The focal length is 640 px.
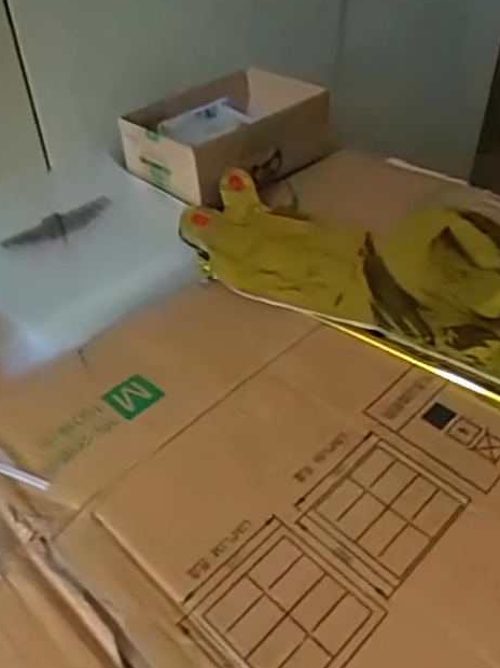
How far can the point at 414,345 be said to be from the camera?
47.9 centimetres

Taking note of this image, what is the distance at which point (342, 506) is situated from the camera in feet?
1.268

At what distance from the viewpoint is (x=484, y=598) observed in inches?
13.75

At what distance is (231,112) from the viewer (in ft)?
2.404

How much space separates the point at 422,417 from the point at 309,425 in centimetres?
7.6

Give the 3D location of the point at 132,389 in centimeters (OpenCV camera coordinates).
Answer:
(-8.5, 4.0, 45.8)

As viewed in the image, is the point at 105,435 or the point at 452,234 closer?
the point at 105,435

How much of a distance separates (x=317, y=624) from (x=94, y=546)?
131 millimetres

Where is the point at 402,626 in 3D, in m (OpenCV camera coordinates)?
(0.078, 0.151, 0.338)

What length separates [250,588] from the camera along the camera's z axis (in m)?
0.350

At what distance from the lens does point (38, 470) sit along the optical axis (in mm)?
407

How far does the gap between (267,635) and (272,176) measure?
1.554 feet

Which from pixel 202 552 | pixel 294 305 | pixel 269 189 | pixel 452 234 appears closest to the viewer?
pixel 202 552

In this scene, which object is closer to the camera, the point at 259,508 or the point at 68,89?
the point at 259,508

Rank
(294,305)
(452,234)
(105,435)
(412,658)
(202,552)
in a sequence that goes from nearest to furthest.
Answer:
1. (412,658)
2. (202,552)
3. (105,435)
4. (294,305)
5. (452,234)

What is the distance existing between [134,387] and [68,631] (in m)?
0.174

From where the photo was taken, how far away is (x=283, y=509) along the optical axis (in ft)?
1.259

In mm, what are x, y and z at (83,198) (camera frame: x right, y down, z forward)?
(-184, -149, 698)

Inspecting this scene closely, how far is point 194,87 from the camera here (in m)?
0.714

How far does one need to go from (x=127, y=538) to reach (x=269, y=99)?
21.58 inches

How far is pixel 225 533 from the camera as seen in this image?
1.222ft

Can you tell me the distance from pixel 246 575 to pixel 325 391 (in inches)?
5.73
